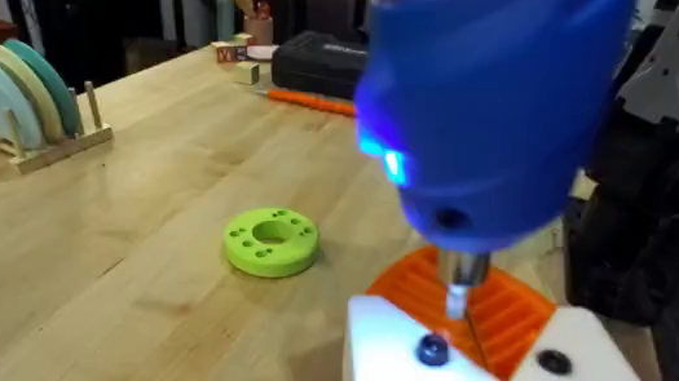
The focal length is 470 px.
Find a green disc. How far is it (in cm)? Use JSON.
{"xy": [270, 242], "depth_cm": 45.4}
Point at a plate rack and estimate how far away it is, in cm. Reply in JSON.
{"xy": [44, 159], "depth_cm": 53.8}
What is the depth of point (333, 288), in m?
0.414
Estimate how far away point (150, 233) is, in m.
0.455
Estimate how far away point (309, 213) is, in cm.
50.6
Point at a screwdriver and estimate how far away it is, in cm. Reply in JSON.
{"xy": [486, 115], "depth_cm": 7.3}
